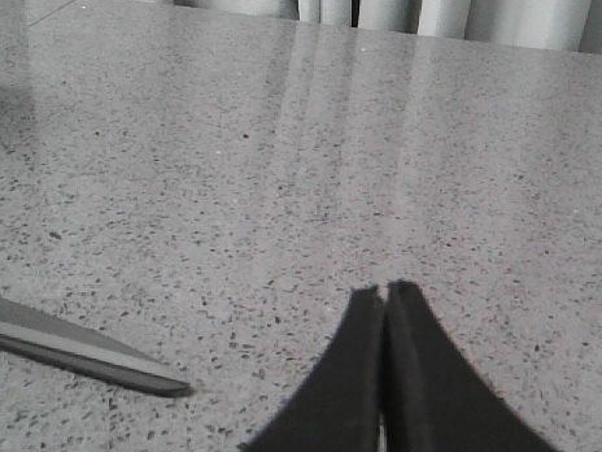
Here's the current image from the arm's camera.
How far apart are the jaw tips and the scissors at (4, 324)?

around 14.9 cm

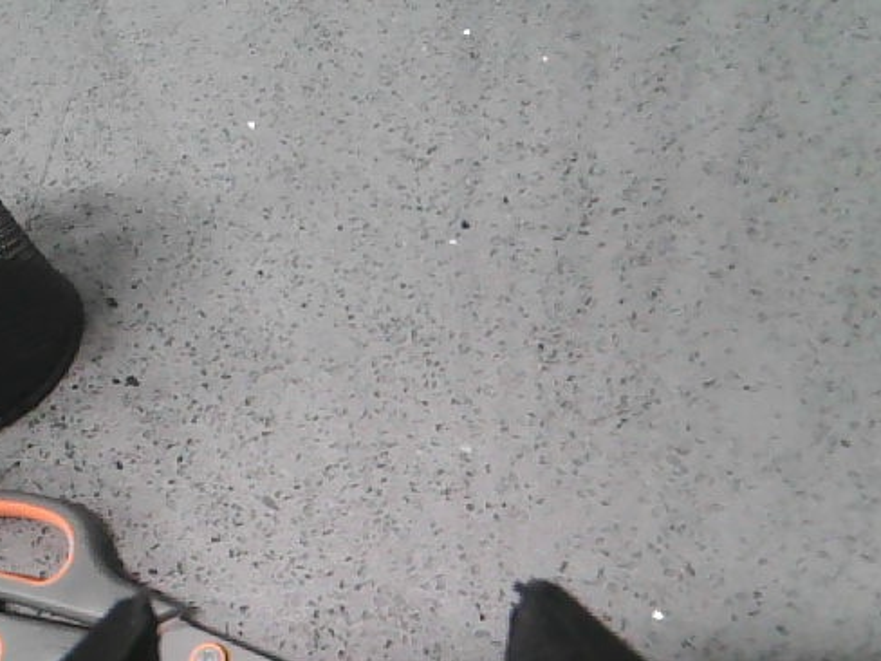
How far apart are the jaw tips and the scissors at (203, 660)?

around 13.4 cm

